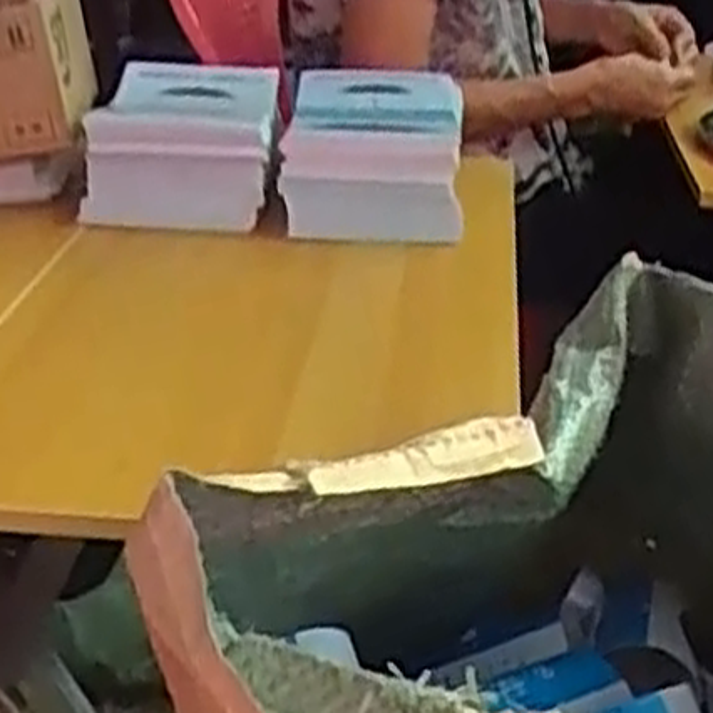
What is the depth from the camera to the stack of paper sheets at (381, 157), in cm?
98.4
